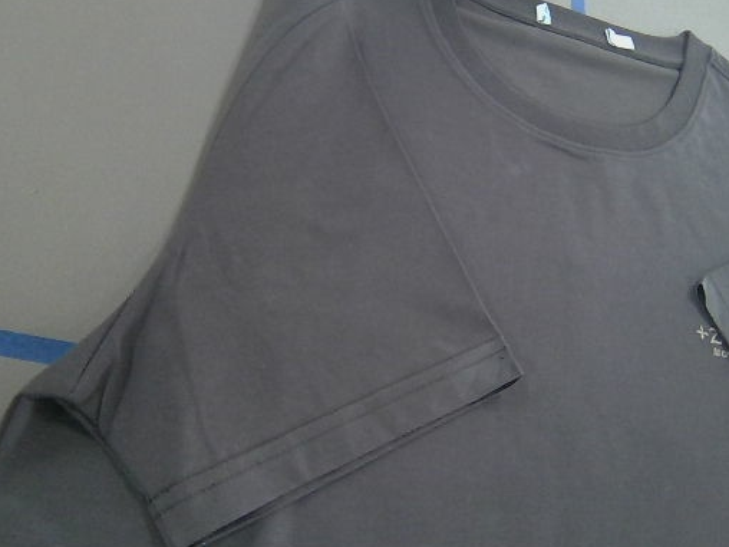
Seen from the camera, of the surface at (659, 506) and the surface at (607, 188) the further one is the surface at (607, 188).
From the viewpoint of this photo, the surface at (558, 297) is 34.1 cm away.
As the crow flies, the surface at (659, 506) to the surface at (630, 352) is 7.5 cm.
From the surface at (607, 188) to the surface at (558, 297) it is 8.0 cm.
